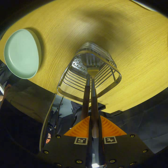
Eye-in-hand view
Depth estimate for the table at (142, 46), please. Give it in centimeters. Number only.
13.4

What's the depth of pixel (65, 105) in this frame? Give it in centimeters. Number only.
147.9

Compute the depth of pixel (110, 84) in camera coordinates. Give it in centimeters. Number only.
25.7

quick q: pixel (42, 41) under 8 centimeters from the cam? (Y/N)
N

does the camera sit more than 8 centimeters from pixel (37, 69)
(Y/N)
Y

